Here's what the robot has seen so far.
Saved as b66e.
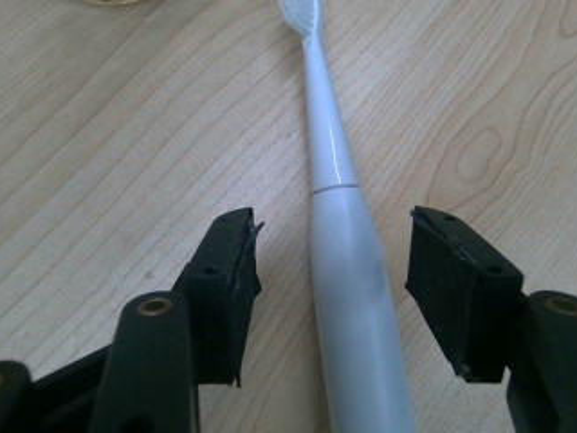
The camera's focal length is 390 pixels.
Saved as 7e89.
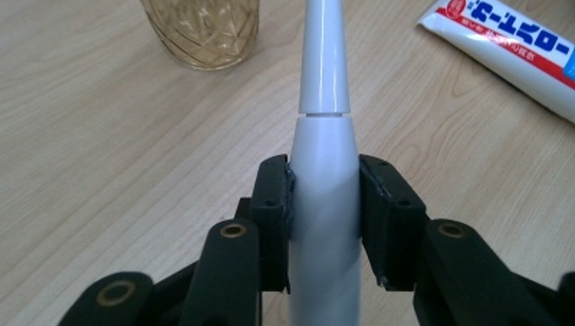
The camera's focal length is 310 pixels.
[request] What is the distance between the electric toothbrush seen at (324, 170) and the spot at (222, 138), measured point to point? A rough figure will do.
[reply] 13 centimeters
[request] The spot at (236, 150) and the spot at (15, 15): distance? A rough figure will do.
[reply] 19 centimeters
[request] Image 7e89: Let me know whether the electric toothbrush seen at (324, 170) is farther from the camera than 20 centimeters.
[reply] no
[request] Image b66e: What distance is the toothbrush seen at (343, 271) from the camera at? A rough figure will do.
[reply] 12 centimeters
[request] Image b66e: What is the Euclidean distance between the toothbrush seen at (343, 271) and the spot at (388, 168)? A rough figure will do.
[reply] 5 centimeters
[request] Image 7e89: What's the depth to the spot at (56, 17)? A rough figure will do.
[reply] 22 centimeters
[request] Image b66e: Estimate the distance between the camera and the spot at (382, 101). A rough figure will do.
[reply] 15 centimeters
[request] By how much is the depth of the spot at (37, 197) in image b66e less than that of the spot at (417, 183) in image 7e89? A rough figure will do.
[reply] 7 centimeters
